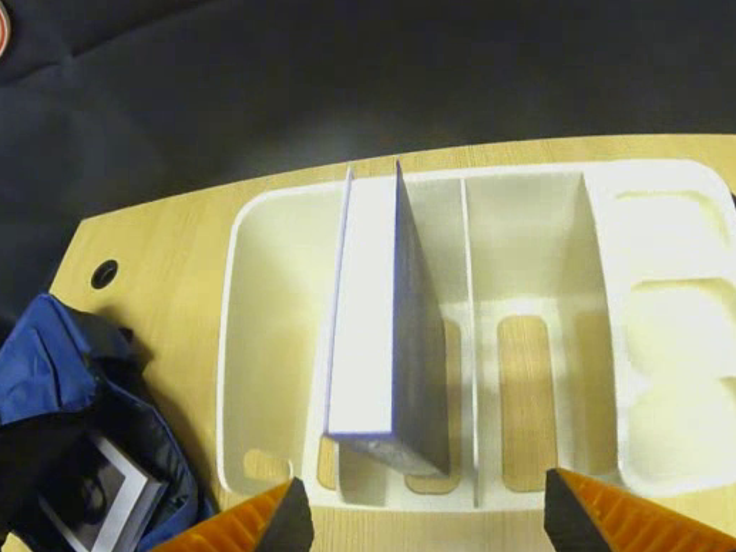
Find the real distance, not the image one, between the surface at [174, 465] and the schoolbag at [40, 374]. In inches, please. 8.0 inches
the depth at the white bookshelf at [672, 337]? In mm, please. 221 millimeters
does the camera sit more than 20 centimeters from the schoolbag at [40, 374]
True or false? true
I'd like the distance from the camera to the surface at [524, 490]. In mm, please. 308 millimeters
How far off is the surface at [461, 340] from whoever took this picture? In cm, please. 39.6 centimeters
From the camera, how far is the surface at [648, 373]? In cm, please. 21.4 centimeters
